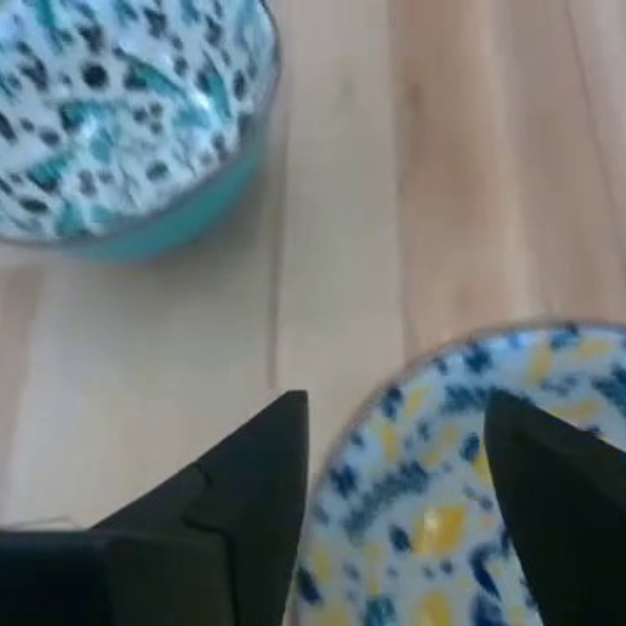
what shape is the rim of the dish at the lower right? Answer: round, like a circle
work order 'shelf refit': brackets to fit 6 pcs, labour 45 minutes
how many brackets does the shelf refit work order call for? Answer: 6 pcs
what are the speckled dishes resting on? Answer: they're sitting on a light wooden surface.
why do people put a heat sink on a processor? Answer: it draws heat away from the chip so it doesn't overheat.
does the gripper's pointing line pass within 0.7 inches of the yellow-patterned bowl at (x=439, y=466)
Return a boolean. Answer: false
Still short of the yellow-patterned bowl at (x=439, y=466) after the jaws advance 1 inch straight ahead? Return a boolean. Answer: true
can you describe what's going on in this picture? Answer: a gripper with two dark fingers is reaching in from the bottom, over a wooden surface. there are two speckled dishes, one at the upper left and one at the lower right, and both run out of the frame. the image is a bit blurry.
